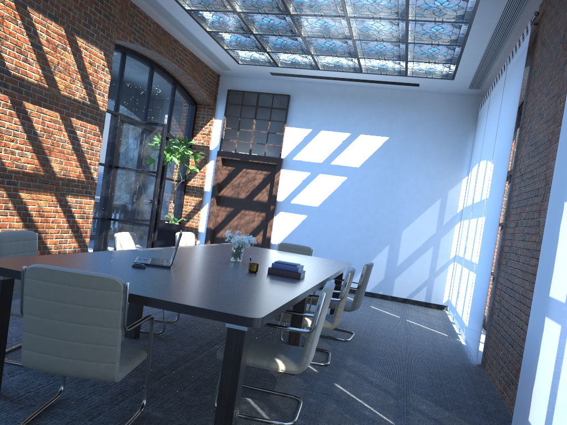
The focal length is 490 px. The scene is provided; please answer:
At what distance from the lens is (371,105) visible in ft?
31.0

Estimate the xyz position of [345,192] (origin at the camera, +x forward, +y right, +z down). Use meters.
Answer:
(9.56, 1.21, -0.77)

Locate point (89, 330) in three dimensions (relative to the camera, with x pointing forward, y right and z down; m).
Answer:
(2.46, -0.97, 0.49)

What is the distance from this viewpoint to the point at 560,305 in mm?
2965

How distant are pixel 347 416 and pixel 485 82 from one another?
264 inches

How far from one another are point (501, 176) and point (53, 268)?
487cm

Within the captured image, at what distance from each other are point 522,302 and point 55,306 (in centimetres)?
358

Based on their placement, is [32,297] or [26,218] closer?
[32,297]

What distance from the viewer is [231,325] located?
8.39ft

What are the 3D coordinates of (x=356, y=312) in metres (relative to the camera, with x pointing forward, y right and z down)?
(7.55, 1.13, 1.25)

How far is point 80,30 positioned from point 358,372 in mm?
5115

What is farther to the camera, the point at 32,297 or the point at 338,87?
the point at 338,87

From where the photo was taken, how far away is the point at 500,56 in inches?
274

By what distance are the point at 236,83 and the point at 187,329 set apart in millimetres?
6417

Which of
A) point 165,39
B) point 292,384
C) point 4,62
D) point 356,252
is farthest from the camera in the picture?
point 356,252

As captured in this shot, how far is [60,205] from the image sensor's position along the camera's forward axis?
20.0ft

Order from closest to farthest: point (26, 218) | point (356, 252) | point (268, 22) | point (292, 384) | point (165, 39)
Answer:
point (292, 384) < point (26, 218) < point (268, 22) < point (165, 39) < point (356, 252)

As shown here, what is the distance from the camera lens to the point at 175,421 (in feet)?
9.80

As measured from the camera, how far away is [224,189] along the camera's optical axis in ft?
33.5

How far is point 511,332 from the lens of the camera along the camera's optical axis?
4.34m

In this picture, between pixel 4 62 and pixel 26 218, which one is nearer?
pixel 4 62

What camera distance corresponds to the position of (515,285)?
4.47 m

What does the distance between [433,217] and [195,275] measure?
659 centimetres
